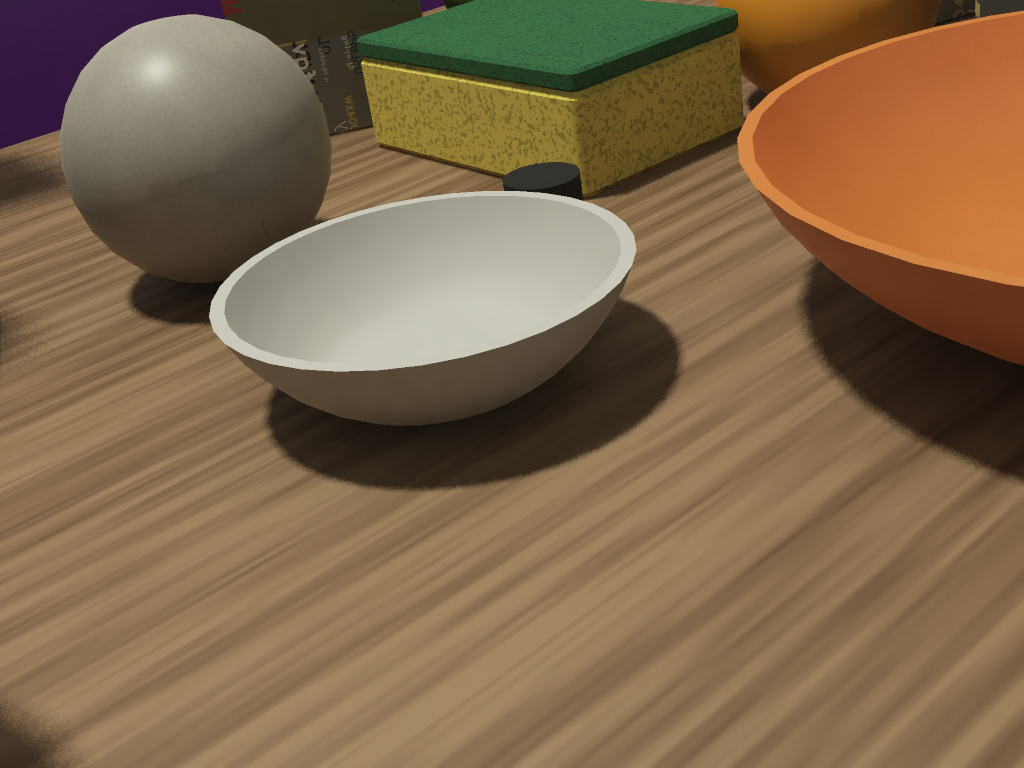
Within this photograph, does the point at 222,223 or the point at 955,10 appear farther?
the point at 955,10

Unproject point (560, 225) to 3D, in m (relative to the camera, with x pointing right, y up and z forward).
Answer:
(0.011, 0.035, 0.277)

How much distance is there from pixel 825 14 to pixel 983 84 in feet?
0.202

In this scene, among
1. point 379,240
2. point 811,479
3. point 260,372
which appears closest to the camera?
point 811,479

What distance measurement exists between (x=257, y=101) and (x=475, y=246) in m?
0.062

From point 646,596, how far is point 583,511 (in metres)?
0.026

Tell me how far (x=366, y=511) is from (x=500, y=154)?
0.169 metres

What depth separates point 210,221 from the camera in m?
0.297

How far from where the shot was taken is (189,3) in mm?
3735

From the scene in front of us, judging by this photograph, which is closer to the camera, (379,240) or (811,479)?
(811,479)

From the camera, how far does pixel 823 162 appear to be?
0.280 meters

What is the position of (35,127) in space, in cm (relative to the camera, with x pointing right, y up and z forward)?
(-147.5, 79.4, 390.7)

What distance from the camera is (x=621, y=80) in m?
0.341

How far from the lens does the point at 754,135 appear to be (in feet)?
0.847

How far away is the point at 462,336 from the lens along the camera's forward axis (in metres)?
0.272

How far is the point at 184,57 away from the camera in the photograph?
29.3 centimetres

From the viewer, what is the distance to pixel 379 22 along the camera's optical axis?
42.4 centimetres
